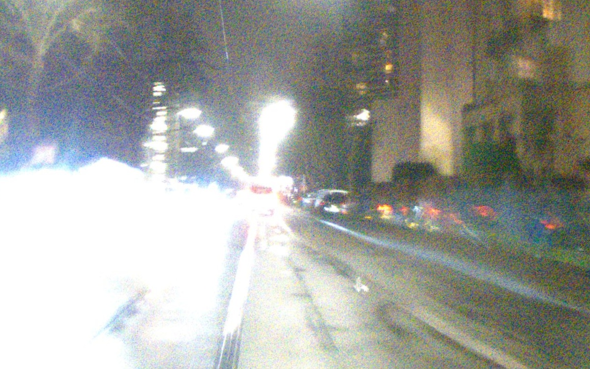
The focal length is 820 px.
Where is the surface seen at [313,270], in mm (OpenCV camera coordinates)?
(353, 1566, 15833)

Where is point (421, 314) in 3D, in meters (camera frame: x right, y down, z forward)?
(1.57, 1.54, 10.23)

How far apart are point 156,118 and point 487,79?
26.9 metres

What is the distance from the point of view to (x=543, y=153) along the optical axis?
1398 inches

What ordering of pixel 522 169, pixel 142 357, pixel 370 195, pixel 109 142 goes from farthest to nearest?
pixel 109 142 > pixel 370 195 > pixel 522 169 > pixel 142 357

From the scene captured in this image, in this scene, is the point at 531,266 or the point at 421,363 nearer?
the point at 421,363

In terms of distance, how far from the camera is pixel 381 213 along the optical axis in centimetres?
4269

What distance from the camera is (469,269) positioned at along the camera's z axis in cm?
1601

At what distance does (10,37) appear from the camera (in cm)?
3010

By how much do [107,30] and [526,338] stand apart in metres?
25.6

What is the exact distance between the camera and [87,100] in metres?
50.3

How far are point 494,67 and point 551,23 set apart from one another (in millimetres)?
8121

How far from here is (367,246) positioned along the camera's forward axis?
2246 centimetres

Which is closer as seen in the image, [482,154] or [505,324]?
[505,324]

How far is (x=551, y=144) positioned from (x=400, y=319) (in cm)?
2601

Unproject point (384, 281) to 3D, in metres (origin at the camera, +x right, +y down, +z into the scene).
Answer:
(1.51, 1.57, 14.01)

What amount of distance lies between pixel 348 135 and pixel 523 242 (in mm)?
45062

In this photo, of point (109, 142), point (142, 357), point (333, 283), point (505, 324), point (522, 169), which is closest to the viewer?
point (142, 357)

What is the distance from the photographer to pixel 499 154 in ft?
93.9

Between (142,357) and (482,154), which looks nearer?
(142,357)

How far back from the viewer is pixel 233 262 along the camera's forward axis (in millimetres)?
17020

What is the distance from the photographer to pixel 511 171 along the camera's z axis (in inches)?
1079

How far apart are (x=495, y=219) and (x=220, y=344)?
1619 centimetres
